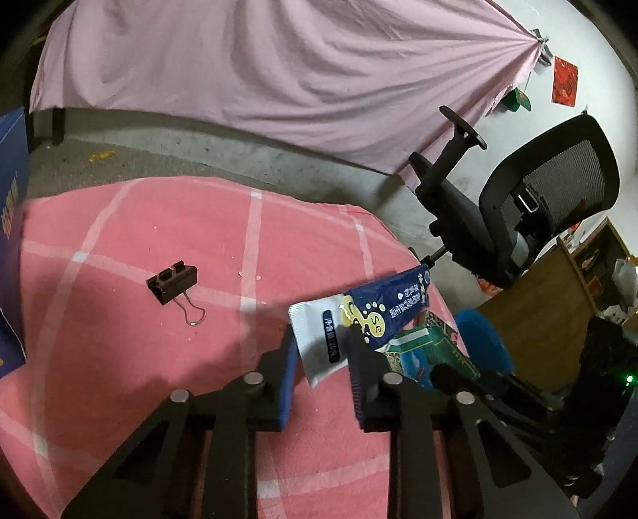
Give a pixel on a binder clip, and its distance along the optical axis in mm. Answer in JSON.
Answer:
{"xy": [174, 280], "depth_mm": 109}

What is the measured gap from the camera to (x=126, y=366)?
7.5 cm

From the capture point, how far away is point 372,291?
0.495 feet

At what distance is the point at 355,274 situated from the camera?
0.657 feet

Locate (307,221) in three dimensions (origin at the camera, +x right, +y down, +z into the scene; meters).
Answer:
(-0.011, -0.040, 0.203)

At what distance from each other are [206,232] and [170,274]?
4.4 cm

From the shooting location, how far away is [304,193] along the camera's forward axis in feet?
3.578

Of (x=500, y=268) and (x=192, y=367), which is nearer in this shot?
(x=192, y=367)

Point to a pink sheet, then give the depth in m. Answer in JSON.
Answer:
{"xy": [279, 68], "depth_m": 0.606}

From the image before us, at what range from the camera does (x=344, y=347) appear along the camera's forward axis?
0.396 ft

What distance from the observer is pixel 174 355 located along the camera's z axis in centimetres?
9.3

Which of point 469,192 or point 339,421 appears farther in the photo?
point 469,192

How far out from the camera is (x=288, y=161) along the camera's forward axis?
954 millimetres

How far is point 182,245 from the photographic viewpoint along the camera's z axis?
131 mm

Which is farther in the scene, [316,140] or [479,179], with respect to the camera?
[479,179]

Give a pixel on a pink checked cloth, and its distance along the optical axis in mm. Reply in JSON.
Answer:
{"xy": [160, 240], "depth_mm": 123}

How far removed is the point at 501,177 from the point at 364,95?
583mm

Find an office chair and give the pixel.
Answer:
(538, 208)

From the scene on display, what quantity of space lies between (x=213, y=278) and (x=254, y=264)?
30mm

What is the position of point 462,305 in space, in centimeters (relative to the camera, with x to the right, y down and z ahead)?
(87.0, 21.8, 131.9)

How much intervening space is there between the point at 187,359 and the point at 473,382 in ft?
0.555
